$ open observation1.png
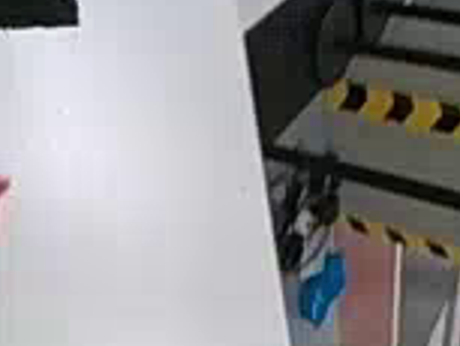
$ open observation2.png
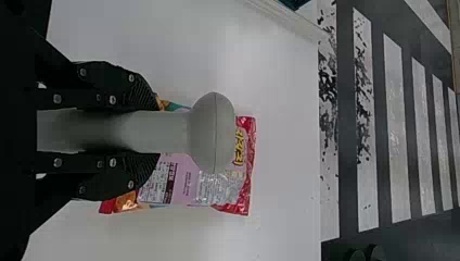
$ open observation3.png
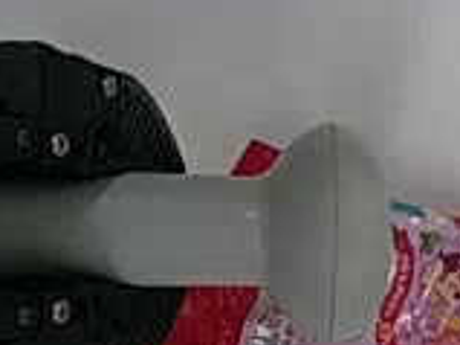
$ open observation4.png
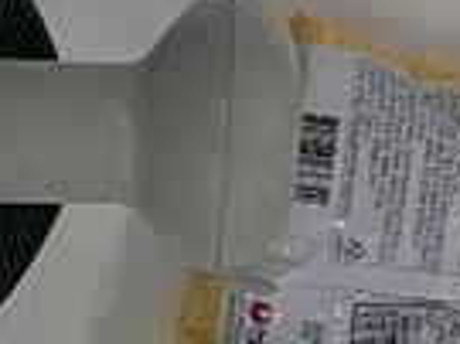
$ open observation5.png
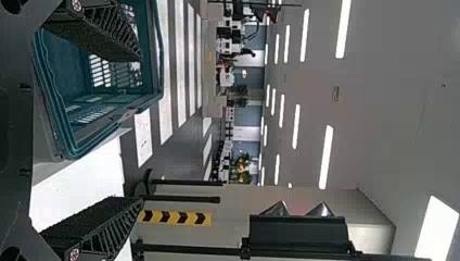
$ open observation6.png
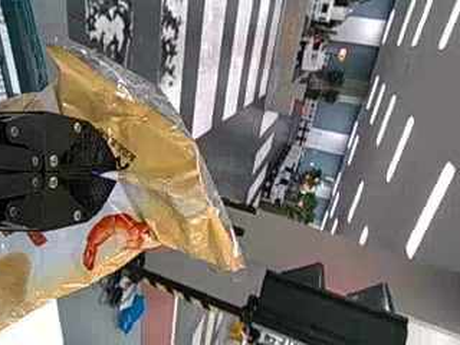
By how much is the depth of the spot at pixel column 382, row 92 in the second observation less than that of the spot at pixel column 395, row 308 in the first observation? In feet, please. 5.7 feet
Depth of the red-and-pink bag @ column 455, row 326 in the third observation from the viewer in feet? 0.9 feet
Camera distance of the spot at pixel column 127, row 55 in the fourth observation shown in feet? 0.9 feet
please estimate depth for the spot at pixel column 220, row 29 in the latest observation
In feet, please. 10.5 feet
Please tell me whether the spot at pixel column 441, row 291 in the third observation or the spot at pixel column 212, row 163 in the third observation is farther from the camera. the spot at pixel column 212, row 163 in the third observation
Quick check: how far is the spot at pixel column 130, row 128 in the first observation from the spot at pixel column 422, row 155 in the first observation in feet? 7.2 feet
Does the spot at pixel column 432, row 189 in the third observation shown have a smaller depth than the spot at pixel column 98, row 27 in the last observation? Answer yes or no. yes
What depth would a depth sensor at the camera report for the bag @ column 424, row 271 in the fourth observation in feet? 0.9 feet
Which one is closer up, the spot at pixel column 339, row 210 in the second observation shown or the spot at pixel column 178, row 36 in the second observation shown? the spot at pixel column 178, row 36 in the second observation shown
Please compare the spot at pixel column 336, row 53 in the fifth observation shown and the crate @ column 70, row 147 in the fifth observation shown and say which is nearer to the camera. the crate @ column 70, row 147 in the fifth observation shown
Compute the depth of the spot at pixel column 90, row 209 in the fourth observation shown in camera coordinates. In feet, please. 1.0 feet
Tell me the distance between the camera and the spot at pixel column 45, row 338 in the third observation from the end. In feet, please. 1.0 feet
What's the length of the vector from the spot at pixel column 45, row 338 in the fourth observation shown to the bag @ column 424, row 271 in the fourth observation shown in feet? 0.5 feet
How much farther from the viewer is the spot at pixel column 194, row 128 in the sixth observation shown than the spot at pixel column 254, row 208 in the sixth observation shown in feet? 1.4 feet
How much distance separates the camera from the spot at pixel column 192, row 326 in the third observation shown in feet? 0.9 feet
